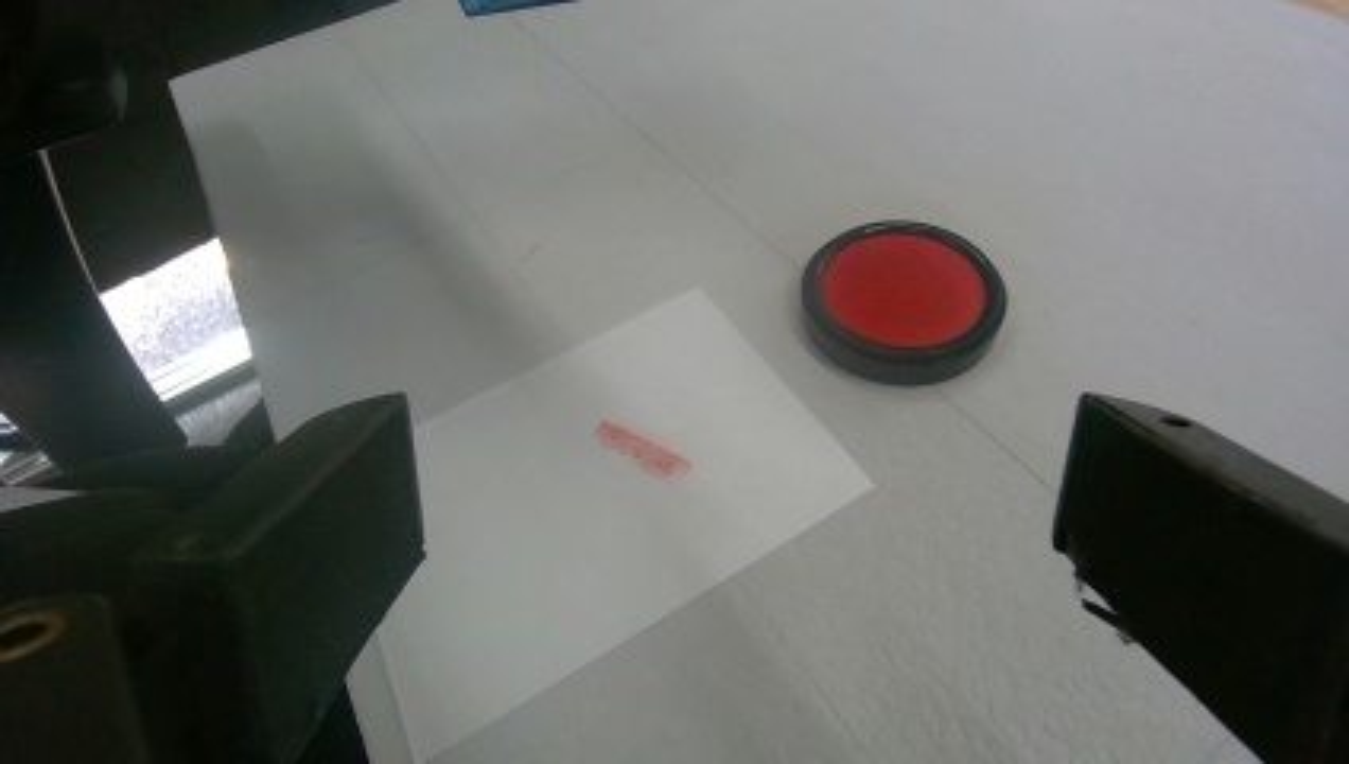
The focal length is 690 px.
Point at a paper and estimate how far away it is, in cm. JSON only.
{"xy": [625, 472], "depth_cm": 22.4}
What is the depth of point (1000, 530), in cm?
19.8
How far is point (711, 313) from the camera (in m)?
0.260
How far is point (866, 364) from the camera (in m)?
0.228
